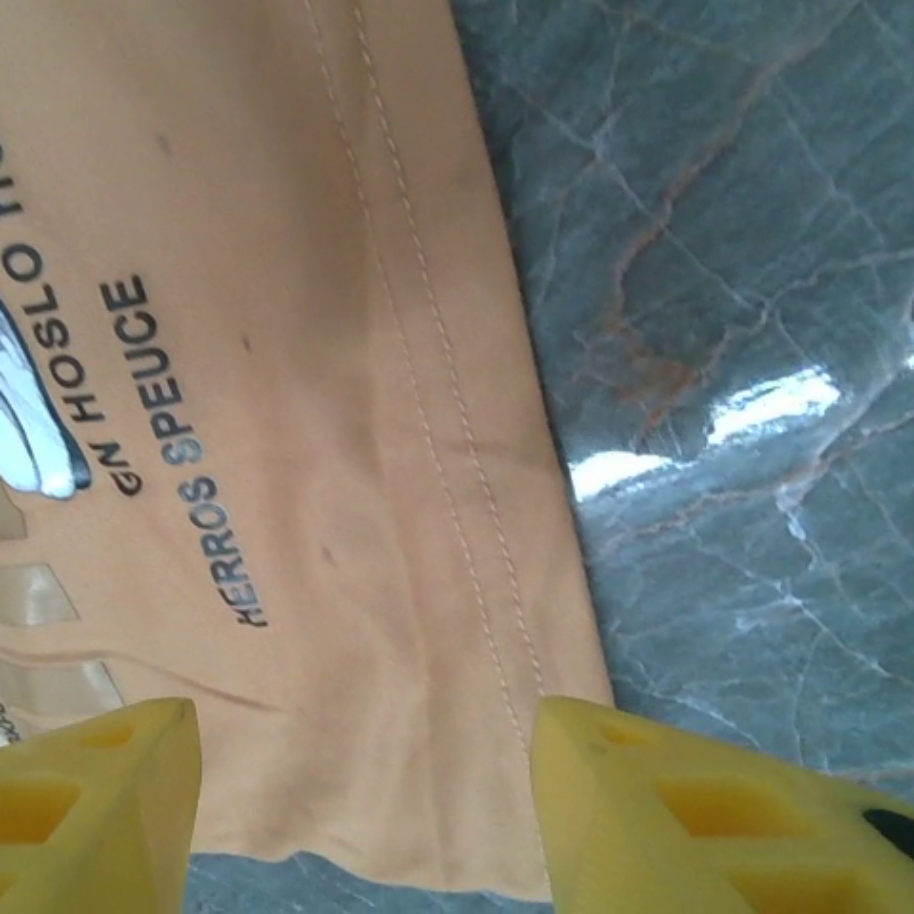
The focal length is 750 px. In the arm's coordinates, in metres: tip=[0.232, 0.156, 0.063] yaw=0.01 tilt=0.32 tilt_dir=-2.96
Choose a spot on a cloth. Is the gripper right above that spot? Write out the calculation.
Cloth: pixel (136, 290)
Going straight down, the gripper lands at: (446, 523)
Offset right in the picture ≈ -0.057 m
Offset up in the picture ≈ 0.039 m
Picture right, in the arm's axes = (cos(yaw), sin(yaw)) = (cos(0.01), sin(0.01)) = (1.000, 0.010)
Picture up, in the arm's axes = (-sin(yaw), cos(yaw)) = (-0.010, 1.000)
Move = offset right · picture right + offset up · picture up = -0.057 · (1.000, 0.010) + 0.039 · (-0.010, 1.000) = (-0.057, 0.038) m
Goal = tip + move = (0.232, 0.156) + (-0.057, 0.038) = (0.175, 0.194) m
Distance to move = √((-0.057)² + 0.038²) = 0.069 m
Lined up (within 0.02 m)? 0.069 ≥ 0.02, so no
